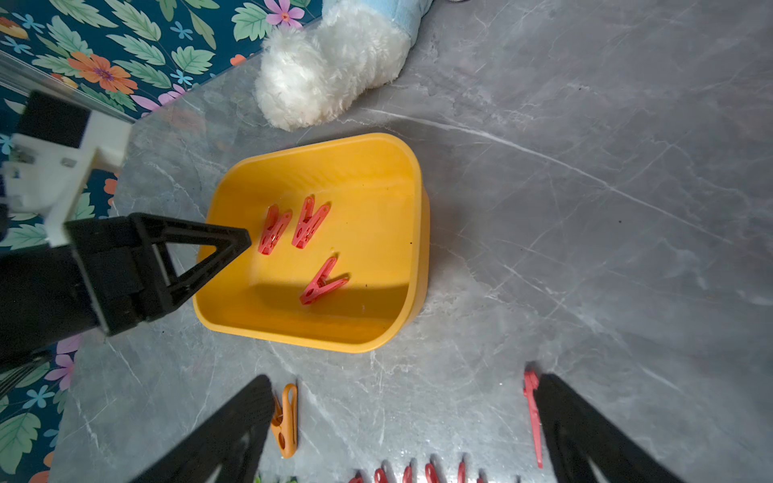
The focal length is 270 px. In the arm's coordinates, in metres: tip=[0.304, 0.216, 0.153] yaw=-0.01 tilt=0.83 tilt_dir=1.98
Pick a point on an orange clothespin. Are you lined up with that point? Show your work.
Orange clothespin: at (286, 413)
Where the gripper would land if lowered vertically: (469, 350)
Offset right in the picture: about -0.176 m
Offset up in the picture: about -0.061 m
Picture right, in the arm's axes = (cos(yaw), sin(yaw)) = (cos(-0.01), sin(-0.01)) = (1.000, -0.010)
Picture up, in the arm's axes = (-sin(yaw), cos(yaw)) = (0.010, 1.000)
Move = offset right * picture right + offset up * picture up = -0.176 * (1.000, -0.010) + (-0.061) * (0.010, 1.000) = (-0.177, -0.059) m
New position = tip + move = (0.304, 0.216) + (-0.177, -0.059) = (0.127, 0.157) m
Length of the move = sqrt((-0.177)^2 + (-0.059)^2) = 0.187 m
Lined up (within 0.02 m)? 0.187 >= 0.02, so no
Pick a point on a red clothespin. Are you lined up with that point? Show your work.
Red clothespin: at (310, 222)
Where the gripper would land if lowered vertically: (469, 350)
Offset right in the picture: about -0.166 m
Offset up in the picture: about 0.121 m
Picture right, in the arm's axes = (cos(yaw), sin(yaw)) = (cos(-0.01), sin(-0.01)) = (1.000, -0.010)
Picture up, in the arm's axes = (-sin(yaw), cos(yaw)) = (0.010, 1.000)
Move = offset right * picture right + offset up * picture up = -0.166 * (1.000, -0.010) + 0.121 * (0.010, 1.000) = (-0.165, 0.123) m
New position = tip + move = (0.304, 0.216) + (-0.165, 0.123) = (0.139, 0.339) m
Length of the move = sqrt((-0.165)^2 + 0.123^2) = 0.206 m
Lined up (within 0.02 m)? 0.206 >= 0.02, so no
